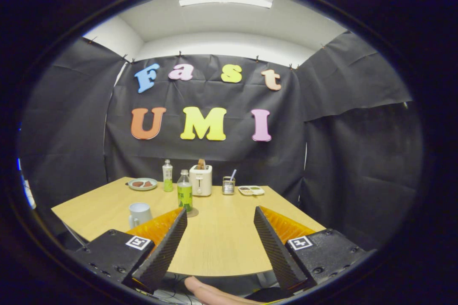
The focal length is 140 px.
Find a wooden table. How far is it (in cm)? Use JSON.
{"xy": [219, 241], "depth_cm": 32.9}
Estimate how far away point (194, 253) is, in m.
0.262
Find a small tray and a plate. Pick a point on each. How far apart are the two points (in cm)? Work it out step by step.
Small tray: pixel (251, 191), depth: about 80.4 cm
Plate: pixel (142, 184), depth: about 77.5 cm
Gap in the image plane: about 71.0 cm
Depth gap = 80.4 - 77.5 = 2.9 cm
Distance = sqrt(gap in the image plane^2 + depth gap^2) = sqrt(71.0^2 + 2.9^2) = 71.1 cm
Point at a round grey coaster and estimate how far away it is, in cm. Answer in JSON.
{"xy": [194, 212], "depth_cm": 52.8}
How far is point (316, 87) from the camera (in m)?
0.793
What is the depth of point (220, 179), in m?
1.041
